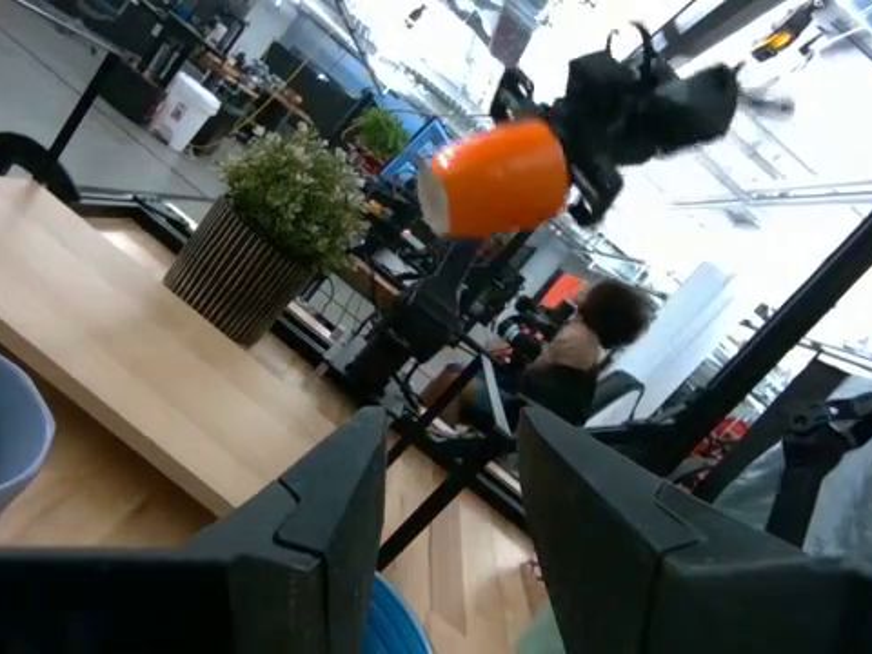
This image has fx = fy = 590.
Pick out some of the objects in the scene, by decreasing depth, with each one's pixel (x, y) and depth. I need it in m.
white bucket: [188, 104]; 3.718 m
potted plant: [378, 131]; 2.750 m
potted plant: [289, 211]; 0.598 m

